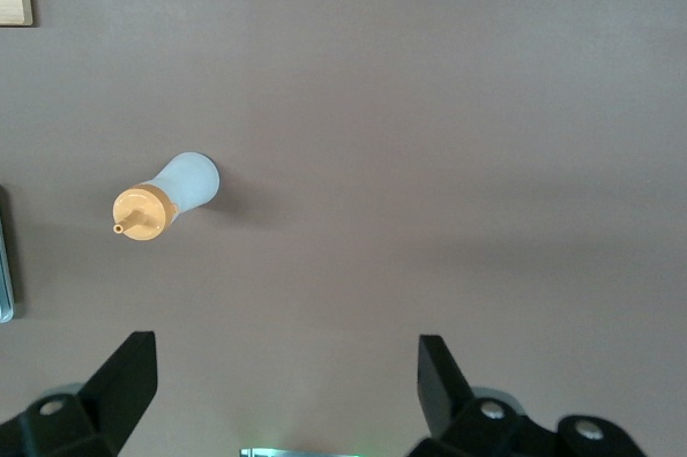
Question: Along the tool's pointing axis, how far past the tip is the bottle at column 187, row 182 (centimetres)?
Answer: 33.4 centimetres

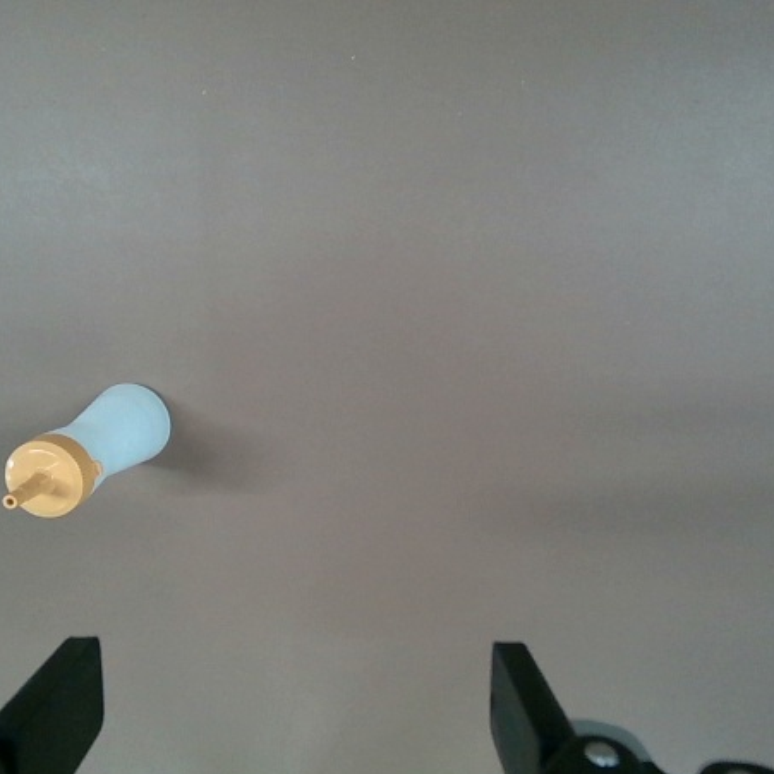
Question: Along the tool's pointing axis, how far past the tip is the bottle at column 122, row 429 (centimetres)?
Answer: 33.9 centimetres

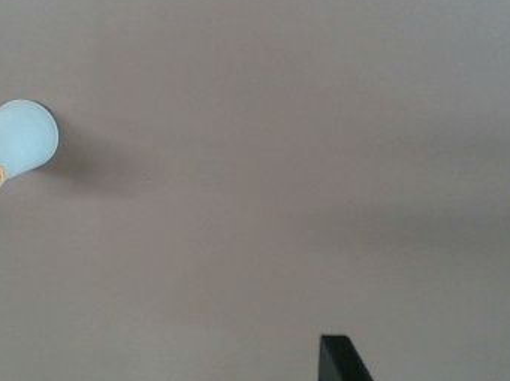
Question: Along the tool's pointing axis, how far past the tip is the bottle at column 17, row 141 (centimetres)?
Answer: 33.4 centimetres

